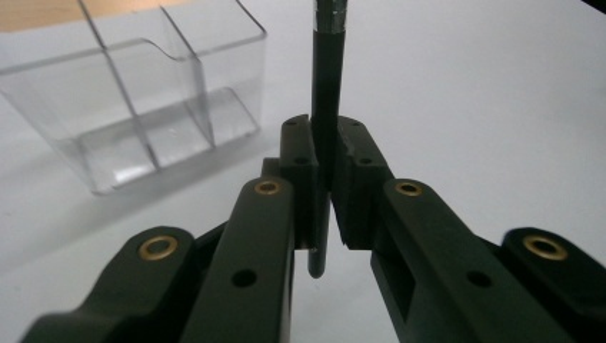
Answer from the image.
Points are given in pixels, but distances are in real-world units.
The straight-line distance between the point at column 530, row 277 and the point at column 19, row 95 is 18.3 cm.
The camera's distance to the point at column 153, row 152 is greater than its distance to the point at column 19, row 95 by 7.1 cm.
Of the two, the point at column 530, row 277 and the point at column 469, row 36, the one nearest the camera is the point at column 530, row 277.
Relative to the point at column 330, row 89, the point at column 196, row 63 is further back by 6.9 cm.
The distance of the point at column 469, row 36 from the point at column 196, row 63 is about 35.2 cm.
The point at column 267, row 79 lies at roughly 28.6 cm from the camera.
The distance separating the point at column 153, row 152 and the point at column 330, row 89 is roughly 14.7 cm.
